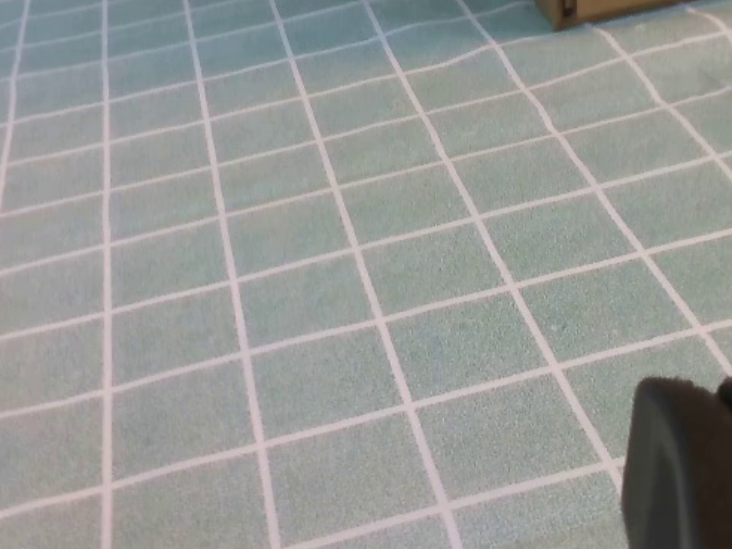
> How do the spot at (188, 469) and the spot at (691, 142) compare, which is closer to the camera?
The spot at (188, 469).
> farther from camera: the spot at (458, 442) or the spot at (54, 299)?
The spot at (54, 299).
> camera to the spot at (373, 349) longer than camera to the spot at (187, 49)?
No.
> The spot at (275, 291) — depth, in inches?
13.0 inches.
